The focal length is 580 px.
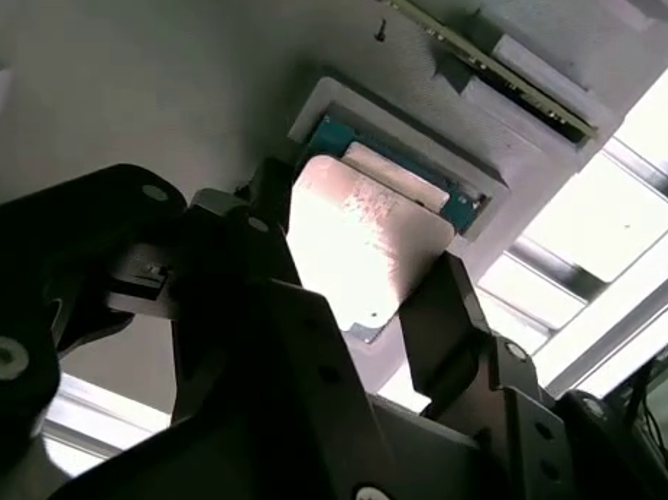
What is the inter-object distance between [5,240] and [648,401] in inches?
52.52

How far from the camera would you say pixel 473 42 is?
0.460ft

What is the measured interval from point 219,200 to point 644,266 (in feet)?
0.455

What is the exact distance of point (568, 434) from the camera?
10.8cm

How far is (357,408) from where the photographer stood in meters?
0.078

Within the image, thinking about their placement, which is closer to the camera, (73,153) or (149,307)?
(149,307)

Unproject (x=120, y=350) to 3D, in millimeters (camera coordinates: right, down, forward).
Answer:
(-72, 34, 189)

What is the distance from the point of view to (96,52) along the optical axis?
141 millimetres

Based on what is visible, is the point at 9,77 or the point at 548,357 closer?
the point at 9,77

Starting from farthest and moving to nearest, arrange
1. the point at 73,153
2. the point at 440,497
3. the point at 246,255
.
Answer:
the point at 73,153
the point at 246,255
the point at 440,497

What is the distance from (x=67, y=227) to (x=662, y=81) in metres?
0.150

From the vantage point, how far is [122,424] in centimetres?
21.8

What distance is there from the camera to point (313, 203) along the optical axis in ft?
0.463

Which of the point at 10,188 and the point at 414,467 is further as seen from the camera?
the point at 10,188

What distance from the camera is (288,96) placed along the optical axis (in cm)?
14.8

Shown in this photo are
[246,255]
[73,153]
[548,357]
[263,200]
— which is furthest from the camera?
[548,357]

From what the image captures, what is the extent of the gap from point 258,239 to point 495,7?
8.0cm

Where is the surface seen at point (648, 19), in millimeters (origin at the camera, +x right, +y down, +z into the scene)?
(74, -55, 138)

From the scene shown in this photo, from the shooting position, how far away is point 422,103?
149 millimetres

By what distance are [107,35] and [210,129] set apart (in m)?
0.033

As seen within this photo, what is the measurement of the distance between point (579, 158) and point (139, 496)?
0.113m

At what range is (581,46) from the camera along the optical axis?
0.467 ft

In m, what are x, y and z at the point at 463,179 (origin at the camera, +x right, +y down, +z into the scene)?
(0.033, -0.018, 0.148)
